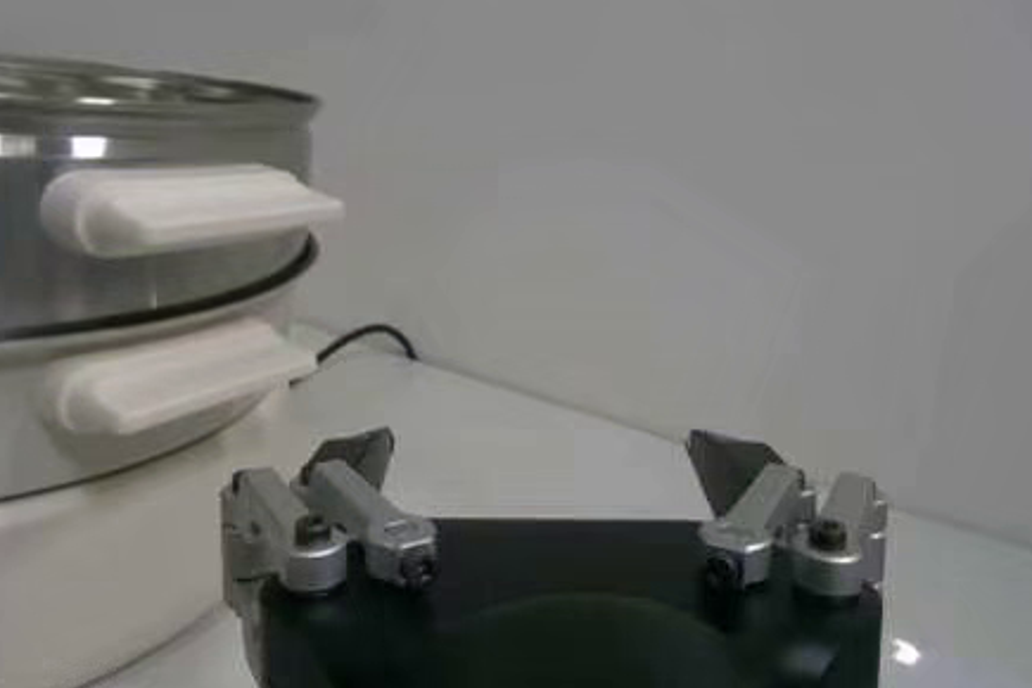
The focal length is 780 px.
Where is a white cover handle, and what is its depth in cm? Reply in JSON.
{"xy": [115, 212], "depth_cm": 21.5}
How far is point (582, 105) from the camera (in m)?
0.561
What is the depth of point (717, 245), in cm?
53.1
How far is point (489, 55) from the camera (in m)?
0.590
